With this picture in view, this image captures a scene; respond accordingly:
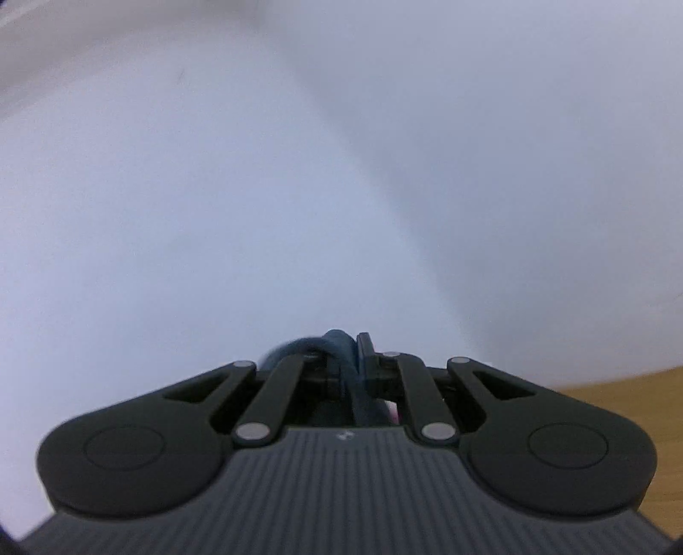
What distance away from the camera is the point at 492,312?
69.5 centimetres

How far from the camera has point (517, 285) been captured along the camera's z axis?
2.049ft

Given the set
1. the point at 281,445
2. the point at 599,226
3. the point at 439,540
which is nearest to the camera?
the point at 439,540

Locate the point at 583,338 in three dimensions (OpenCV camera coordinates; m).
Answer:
(0.494, 0.095, 0.529)

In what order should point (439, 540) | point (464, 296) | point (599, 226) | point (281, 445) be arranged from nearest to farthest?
point (439, 540)
point (281, 445)
point (599, 226)
point (464, 296)

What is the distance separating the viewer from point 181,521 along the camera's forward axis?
3.6 cm

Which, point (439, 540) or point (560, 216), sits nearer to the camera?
point (439, 540)

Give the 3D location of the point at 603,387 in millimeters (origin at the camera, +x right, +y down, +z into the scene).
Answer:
(553, 202, 500)

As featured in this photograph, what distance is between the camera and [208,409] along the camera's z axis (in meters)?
0.067

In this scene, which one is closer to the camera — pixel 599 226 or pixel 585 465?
pixel 585 465

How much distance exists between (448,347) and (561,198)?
0.432 metres

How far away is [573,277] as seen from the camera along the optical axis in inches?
20.24

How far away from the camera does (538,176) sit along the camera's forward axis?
502 mm

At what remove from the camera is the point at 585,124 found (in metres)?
0.380

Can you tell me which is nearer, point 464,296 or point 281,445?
point 281,445

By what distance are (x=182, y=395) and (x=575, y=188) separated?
2.090 ft

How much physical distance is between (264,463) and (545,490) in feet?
0.171

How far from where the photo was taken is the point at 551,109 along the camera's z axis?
419 millimetres

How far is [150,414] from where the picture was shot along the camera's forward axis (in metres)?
0.061

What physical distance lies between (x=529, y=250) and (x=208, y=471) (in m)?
0.674

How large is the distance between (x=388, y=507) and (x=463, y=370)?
57mm

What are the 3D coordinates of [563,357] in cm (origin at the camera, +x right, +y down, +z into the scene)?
(47.8, 14.1, 57.7)

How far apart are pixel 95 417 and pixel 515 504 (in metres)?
0.091
